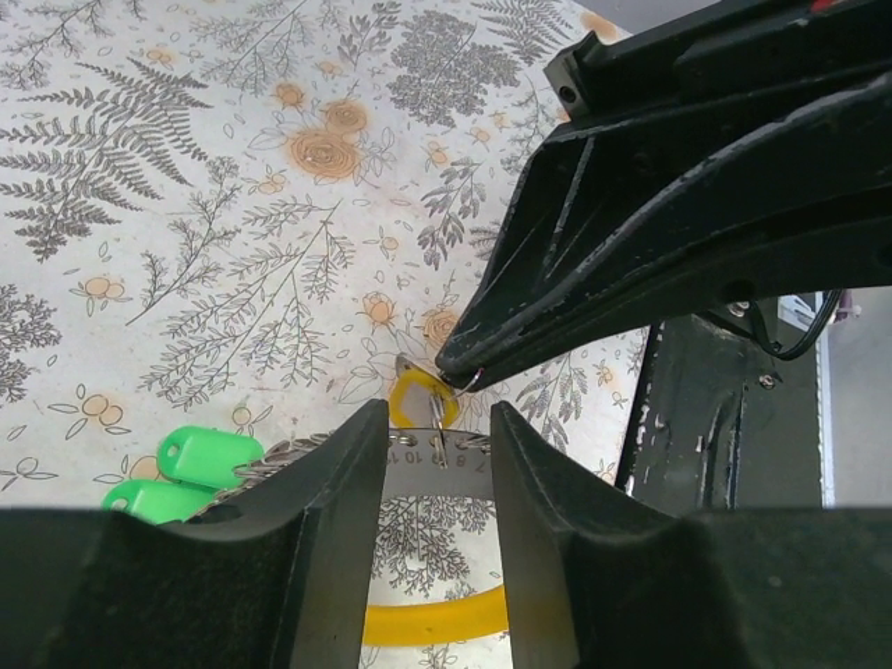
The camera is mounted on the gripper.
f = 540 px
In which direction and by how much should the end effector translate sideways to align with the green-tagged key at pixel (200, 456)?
Left by 9.6 cm.
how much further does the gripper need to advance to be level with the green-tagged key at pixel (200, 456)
Roughly 2.2 cm.
